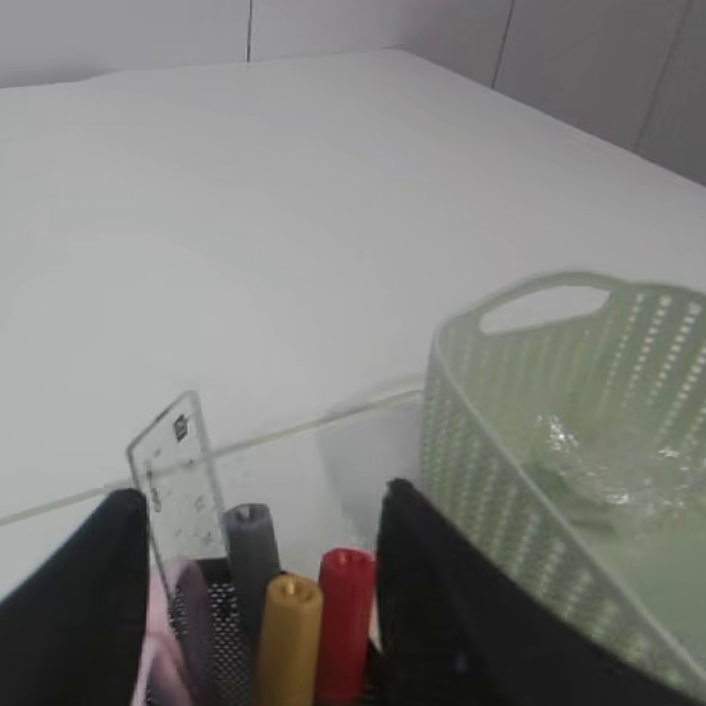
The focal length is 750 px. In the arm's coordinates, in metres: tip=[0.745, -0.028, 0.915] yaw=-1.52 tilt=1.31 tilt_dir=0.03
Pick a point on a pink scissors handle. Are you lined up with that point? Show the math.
Pink scissors handle: pixel (162, 671)
Spot straight below the gripper: below the picture
Error right in the picture ≈ -0.017 m
Error up in the picture ≈ 0.009 m
Picture right, in the arm's axes = (cos(yaw), sin(yaw)) = (cos(-1.52), sin(-1.52)) = (0.051, -0.999)
Picture up, in the arm's axes = (-sin(yaw), cos(yaw)) = (0.999, 0.051)
Move = error right × picture right + error up × picture up = -0.017 × (0.051, -0.999) + 0.009 × (0.999, 0.051) = (0.008, 0.017) m
Goal = tip + move = (0.745, -0.028) + (0.008, 0.017) = (0.753, -0.011) m
Distance to move = √(0.008² + 0.017²) = 0.019 m
Lined up (within 0.02 m)? 0.019 < 0.02, so yes
